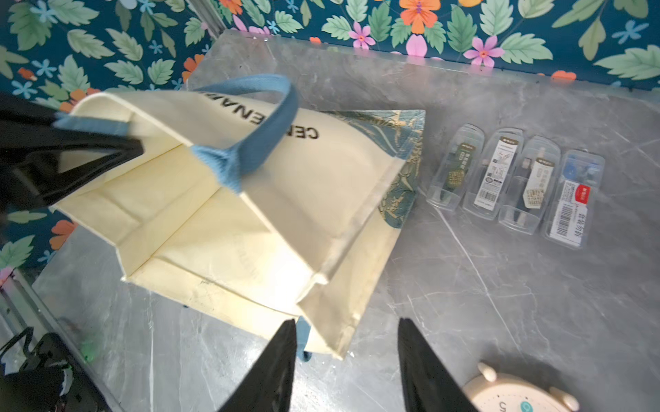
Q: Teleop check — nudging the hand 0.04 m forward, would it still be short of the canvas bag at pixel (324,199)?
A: yes
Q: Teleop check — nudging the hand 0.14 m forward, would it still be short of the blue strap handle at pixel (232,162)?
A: no
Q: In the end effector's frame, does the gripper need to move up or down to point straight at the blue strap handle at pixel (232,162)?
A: In gripper coordinates, the vertical direction toward the blue strap handle at pixel (232,162) is up.
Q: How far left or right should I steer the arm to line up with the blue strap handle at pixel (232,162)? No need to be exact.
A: 0.06 m left to line up with the blue strap handle at pixel (232,162).
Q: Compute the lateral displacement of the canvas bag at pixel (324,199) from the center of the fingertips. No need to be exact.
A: 0.01 m left.
